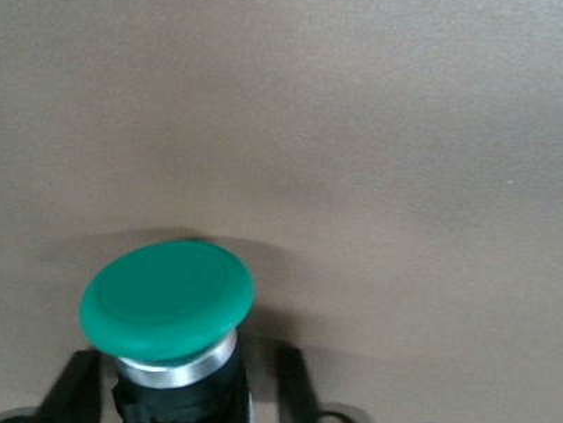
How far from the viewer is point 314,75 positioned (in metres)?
0.127

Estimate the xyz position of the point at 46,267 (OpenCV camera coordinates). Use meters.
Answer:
(-0.063, 0.015, 0.140)

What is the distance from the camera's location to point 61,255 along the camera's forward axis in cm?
13.9

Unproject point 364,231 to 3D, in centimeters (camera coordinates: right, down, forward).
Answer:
(2.1, 0.5, 14.4)

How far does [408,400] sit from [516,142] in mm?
81

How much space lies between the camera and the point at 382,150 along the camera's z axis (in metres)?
0.136

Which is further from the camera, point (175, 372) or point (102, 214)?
point (102, 214)

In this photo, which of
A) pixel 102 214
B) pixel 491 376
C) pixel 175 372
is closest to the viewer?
pixel 175 372

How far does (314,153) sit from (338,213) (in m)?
0.017

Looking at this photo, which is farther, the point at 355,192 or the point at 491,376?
the point at 491,376

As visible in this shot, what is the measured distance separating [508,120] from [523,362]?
0.073m

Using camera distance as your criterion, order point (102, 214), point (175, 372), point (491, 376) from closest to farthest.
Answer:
point (175, 372)
point (102, 214)
point (491, 376)

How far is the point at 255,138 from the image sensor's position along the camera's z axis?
13.1 cm

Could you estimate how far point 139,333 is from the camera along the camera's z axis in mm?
109

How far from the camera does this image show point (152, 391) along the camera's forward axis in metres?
0.116

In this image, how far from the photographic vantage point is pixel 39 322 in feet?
0.481

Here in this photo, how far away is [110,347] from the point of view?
11.0 cm

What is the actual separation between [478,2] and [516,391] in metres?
0.112

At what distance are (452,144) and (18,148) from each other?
0.107m

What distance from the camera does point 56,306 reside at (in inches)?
5.72

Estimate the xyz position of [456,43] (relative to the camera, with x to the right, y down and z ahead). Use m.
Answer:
(0.040, -0.039, 0.127)

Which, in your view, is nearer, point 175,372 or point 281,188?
point 175,372

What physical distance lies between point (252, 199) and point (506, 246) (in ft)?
0.225
